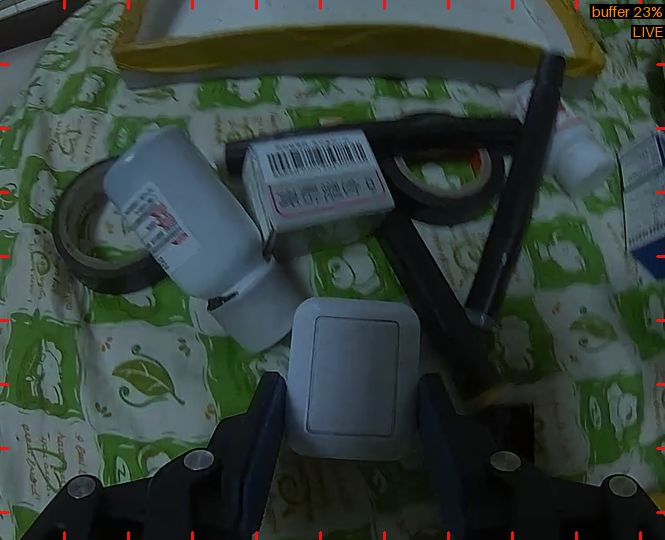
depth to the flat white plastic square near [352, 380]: 11.2 cm.
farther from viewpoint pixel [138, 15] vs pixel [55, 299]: Pixel [138, 15].
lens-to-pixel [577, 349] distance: 14.2 cm.
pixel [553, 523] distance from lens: 5.3 cm.
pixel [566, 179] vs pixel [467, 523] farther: Pixel [566, 179].
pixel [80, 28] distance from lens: 23.0 cm.
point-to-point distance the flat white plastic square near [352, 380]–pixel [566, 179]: 14.4 cm.
